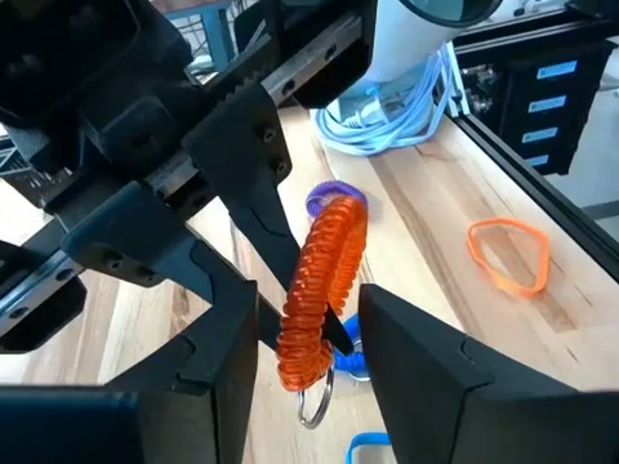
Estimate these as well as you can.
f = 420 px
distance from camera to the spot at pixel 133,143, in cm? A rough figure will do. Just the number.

12

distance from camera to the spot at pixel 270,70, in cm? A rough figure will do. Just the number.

14

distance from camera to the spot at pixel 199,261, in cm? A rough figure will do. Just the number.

12

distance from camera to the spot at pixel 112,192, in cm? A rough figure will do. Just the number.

12

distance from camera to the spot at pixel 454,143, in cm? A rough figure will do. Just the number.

40

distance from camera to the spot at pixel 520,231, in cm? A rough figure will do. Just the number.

30

